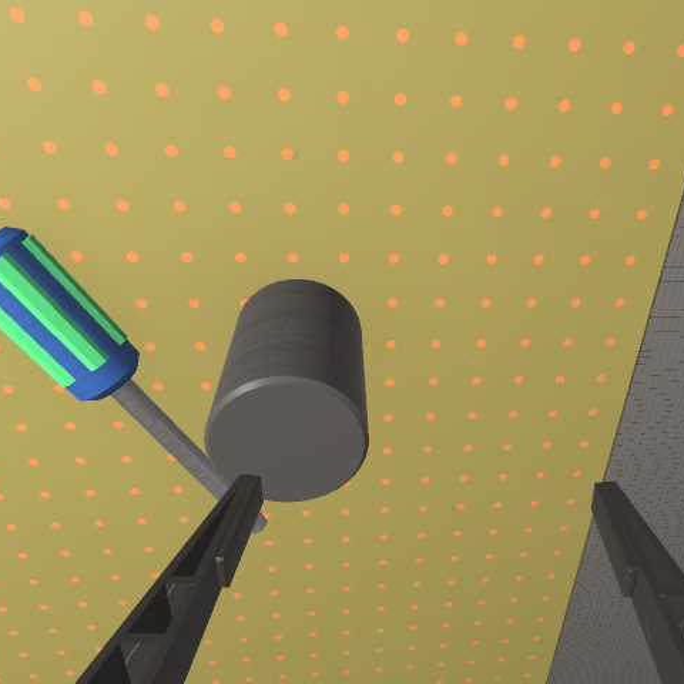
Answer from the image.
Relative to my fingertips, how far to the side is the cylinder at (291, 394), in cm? Left 3.3 centimeters.
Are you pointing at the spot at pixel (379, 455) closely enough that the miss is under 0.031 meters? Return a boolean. False
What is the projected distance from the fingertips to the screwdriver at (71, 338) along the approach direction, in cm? 5.0 centimeters.
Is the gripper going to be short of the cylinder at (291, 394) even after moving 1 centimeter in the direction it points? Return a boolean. True
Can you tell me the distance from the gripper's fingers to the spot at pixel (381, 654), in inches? 8.4 inches.
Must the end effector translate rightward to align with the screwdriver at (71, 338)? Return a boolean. False
